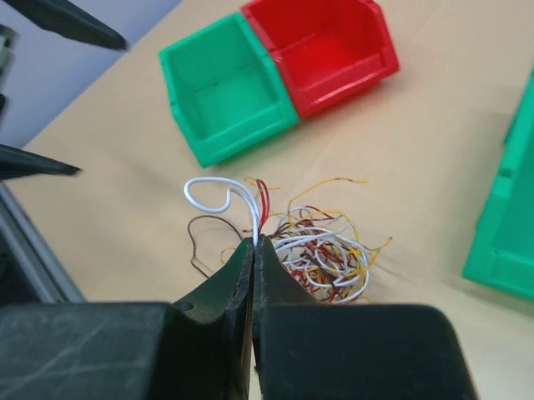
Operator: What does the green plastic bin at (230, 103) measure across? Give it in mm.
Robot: 118 mm.
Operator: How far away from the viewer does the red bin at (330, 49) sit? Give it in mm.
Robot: 438 mm.
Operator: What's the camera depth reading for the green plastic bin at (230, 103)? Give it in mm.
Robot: 450 mm.
